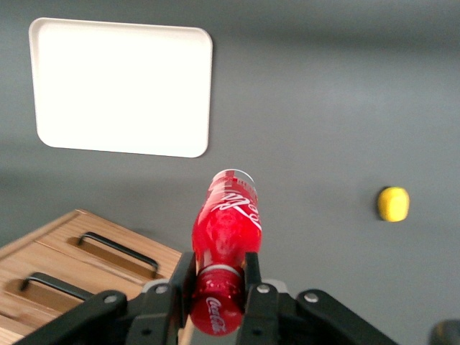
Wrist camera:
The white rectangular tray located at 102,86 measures 269 mm across.
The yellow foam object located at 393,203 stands 41 mm high.
